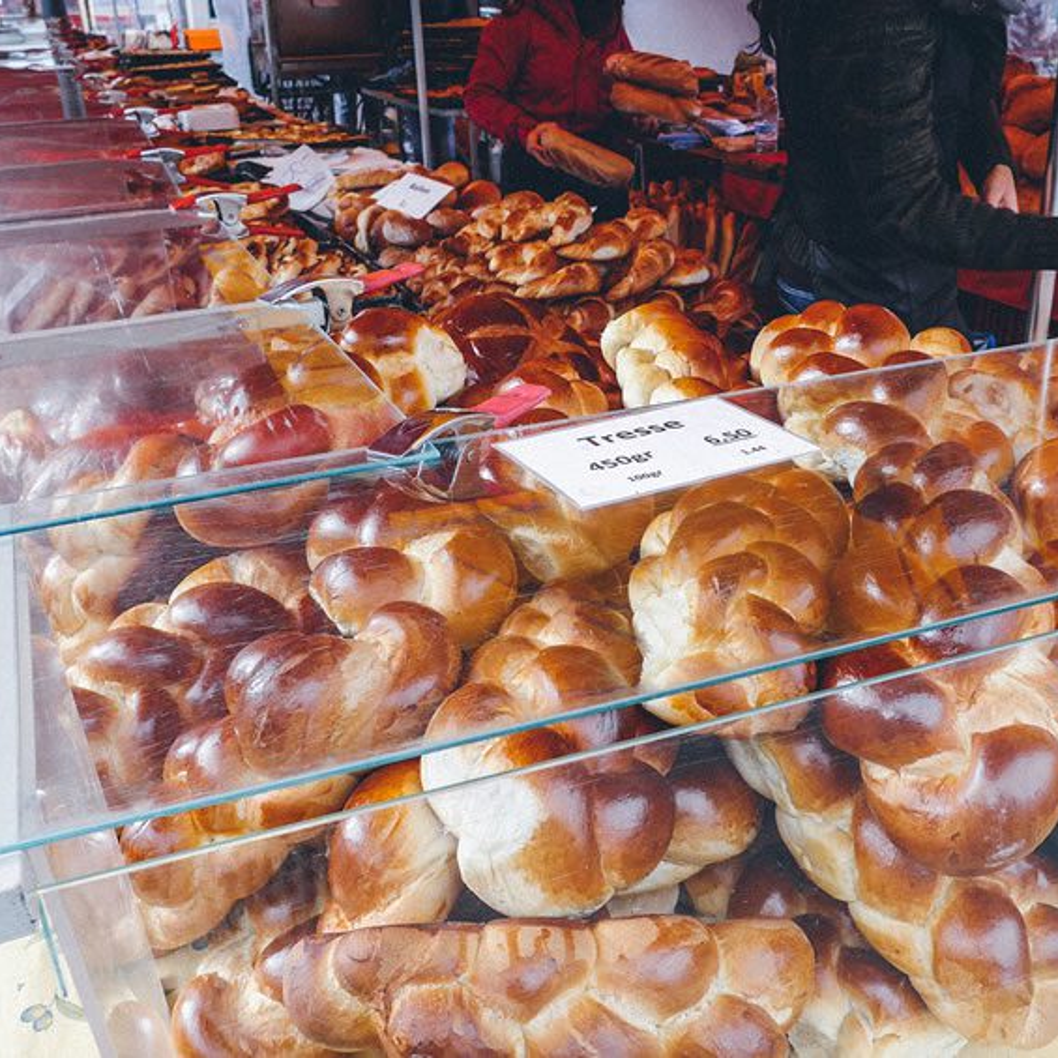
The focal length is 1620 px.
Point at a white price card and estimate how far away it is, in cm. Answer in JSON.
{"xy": [654, 450], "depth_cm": 98.6}
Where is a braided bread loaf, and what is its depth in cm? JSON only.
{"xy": [940, 918], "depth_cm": 92.6}
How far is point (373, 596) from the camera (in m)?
0.94
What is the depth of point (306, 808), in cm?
91.0
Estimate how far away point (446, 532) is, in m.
0.97
